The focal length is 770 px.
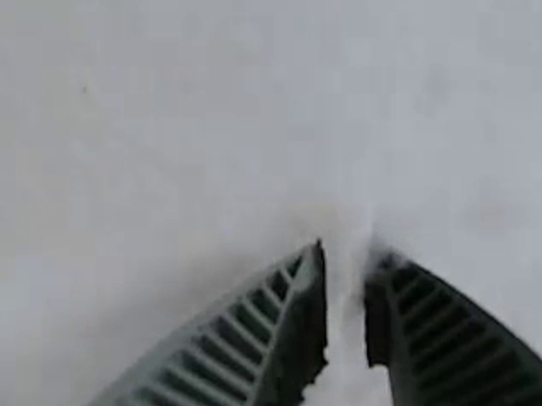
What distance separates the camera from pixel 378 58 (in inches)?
5.28

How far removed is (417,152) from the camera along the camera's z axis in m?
0.135

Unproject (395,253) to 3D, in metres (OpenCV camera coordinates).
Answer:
(0.022, 0.009, 0.138)

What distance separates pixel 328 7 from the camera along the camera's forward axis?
0.440 ft

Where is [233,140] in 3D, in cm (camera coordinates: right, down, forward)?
(-0.7, -1.1, 13.9)

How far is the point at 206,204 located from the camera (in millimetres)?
141

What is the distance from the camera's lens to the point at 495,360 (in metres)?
0.101

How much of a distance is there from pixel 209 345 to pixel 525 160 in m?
0.065

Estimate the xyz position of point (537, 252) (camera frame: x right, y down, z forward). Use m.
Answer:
(0.048, 0.009, 0.135)

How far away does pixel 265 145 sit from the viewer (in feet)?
0.454

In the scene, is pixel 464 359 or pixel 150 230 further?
pixel 150 230

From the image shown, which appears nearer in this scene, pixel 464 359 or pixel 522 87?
pixel 464 359

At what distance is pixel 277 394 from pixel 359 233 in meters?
0.045

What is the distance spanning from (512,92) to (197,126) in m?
0.057

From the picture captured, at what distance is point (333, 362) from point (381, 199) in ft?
0.098

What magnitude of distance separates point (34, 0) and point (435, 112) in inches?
2.92

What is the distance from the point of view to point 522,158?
0.133 meters

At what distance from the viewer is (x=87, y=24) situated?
0.458 feet

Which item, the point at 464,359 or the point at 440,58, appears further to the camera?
the point at 440,58

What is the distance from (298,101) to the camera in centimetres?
13.7
